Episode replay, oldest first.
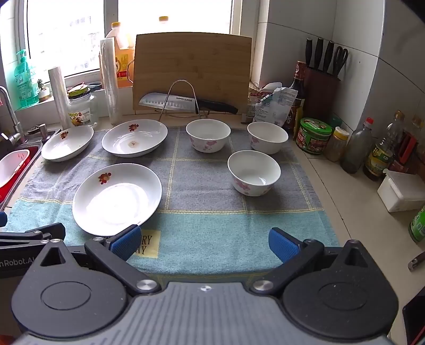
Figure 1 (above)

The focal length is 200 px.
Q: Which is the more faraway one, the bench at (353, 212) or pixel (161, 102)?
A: pixel (161, 102)
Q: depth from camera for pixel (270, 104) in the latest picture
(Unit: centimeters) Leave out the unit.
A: 54.6
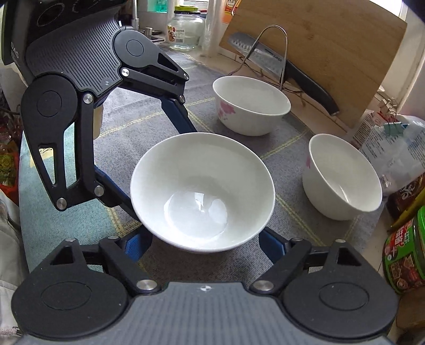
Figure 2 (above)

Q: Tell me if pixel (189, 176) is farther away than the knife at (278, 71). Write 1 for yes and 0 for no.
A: 0
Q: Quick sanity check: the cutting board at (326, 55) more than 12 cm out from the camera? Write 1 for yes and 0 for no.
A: 1
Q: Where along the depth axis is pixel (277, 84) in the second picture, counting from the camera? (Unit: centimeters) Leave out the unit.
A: 41.1
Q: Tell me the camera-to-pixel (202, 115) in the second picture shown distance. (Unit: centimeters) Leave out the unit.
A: 28.4
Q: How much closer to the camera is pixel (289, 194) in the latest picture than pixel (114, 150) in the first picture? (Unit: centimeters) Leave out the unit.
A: 26.4
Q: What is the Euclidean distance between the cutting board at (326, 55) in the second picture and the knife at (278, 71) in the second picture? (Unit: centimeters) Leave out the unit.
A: 10.0
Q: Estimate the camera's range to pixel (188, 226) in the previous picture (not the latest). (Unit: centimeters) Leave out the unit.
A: 33.8
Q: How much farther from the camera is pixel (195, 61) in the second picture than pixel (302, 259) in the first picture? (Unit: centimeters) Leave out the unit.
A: 36.6
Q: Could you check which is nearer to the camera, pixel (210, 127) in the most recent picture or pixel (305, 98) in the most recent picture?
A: pixel (210, 127) in the most recent picture
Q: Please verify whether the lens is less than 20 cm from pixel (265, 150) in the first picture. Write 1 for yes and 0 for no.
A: 0
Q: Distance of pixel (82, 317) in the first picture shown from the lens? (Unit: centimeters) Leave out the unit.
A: 3.6
